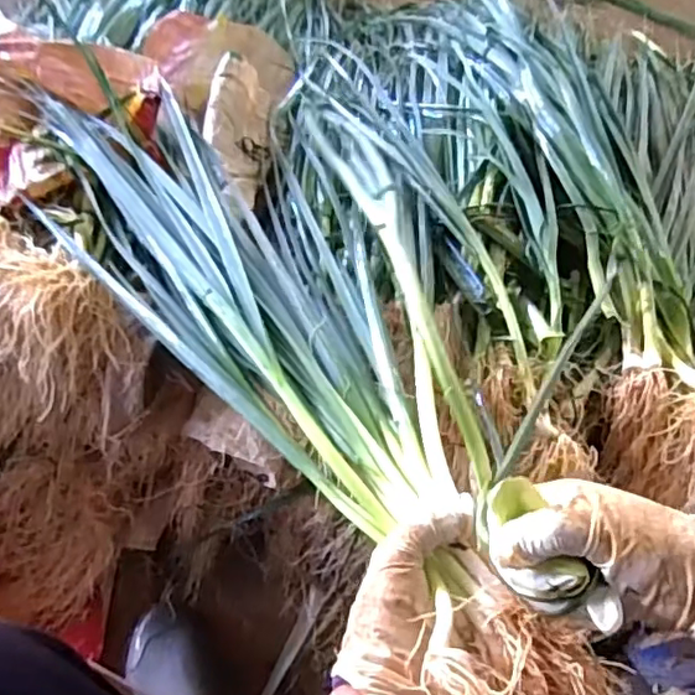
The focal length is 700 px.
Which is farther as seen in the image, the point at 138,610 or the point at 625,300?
the point at 138,610

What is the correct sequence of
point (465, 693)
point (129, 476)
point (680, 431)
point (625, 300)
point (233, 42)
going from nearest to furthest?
point (465, 693) → point (680, 431) → point (625, 300) → point (129, 476) → point (233, 42)

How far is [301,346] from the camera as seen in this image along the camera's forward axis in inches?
20.92

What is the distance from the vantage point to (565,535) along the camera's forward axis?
32.8 centimetres

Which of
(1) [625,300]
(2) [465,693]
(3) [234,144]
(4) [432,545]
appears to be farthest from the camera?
(3) [234,144]

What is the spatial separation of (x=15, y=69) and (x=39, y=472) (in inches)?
16.95

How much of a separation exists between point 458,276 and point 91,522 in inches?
17.06

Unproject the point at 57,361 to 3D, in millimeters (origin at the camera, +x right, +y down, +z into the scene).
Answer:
(-257, 15, 639)

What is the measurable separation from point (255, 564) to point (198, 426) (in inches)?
6.88

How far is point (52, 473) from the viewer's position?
687 mm

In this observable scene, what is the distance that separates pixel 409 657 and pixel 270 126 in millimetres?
697

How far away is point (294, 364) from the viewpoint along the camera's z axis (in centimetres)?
51.2

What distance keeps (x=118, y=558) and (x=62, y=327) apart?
0.809 ft

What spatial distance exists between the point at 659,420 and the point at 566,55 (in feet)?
1.539

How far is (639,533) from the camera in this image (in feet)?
1.063

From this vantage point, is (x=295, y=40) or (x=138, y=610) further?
(x=295, y=40)

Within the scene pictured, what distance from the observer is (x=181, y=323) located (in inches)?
23.81

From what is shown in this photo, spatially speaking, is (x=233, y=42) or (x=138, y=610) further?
(x=233, y=42)

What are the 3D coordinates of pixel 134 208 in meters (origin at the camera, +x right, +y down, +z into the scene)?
(-0.197, -0.126, 0.677)

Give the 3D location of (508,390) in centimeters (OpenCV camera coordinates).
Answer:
(13.5, 3.7, 57.6)

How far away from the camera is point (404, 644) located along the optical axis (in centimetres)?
36.4

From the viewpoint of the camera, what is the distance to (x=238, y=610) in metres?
0.702

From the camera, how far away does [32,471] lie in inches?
27.03
